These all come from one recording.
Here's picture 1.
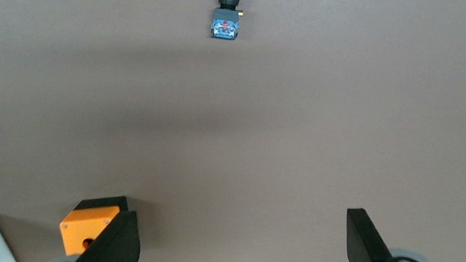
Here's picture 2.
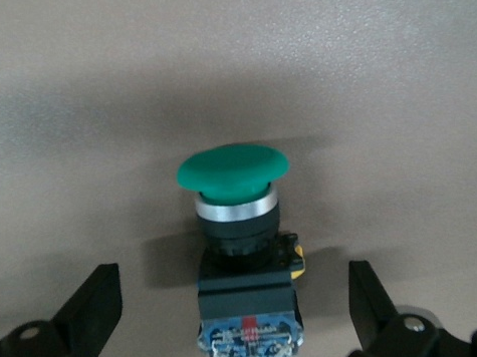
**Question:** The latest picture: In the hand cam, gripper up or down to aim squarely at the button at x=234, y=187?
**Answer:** up

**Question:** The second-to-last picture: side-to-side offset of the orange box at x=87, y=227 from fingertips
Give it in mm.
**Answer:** left 236

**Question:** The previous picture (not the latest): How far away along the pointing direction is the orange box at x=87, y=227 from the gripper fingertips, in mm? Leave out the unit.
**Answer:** 310

